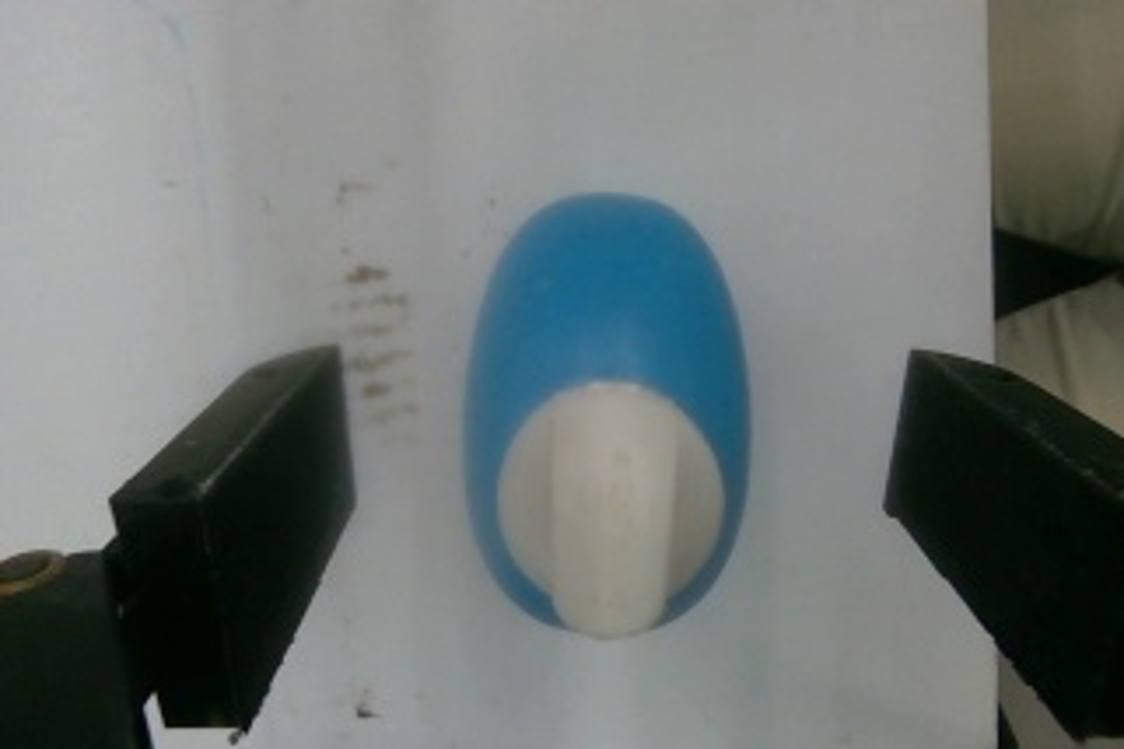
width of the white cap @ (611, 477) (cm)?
about 3.1 cm

